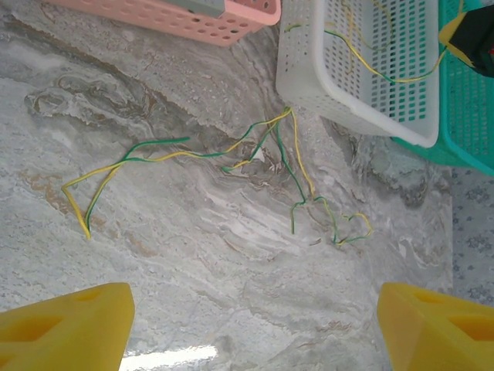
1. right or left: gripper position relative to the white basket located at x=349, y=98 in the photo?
left
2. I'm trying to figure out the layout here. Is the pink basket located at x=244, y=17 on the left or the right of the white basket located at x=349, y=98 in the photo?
left
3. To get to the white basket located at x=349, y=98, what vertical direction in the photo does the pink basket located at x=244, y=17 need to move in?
down
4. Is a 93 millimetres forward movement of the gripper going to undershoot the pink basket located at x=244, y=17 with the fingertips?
yes
